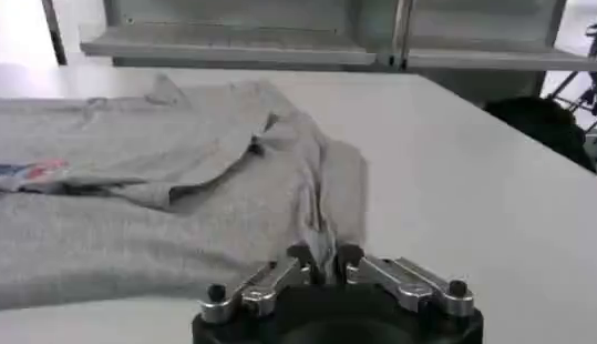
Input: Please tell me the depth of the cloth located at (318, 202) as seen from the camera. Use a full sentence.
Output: The camera's distance to the cloth located at (318, 202) comes out to 28 cm.
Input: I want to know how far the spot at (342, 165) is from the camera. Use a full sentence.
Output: The spot at (342, 165) is at a depth of 34 cm.
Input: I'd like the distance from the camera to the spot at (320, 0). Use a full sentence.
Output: The picture puts the spot at (320, 0) at a depth of 147 cm.
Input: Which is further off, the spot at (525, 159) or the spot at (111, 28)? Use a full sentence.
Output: From the camera's viewpoint, the farther of the spot at (525, 159) and the spot at (111, 28) is the spot at (111, 28).
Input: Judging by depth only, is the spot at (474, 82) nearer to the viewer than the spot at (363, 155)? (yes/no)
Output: No
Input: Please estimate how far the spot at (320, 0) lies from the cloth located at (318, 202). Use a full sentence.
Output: The cloth located at (318, 202) lies at a distance from the spot at (320, 0) of about 139 cm.
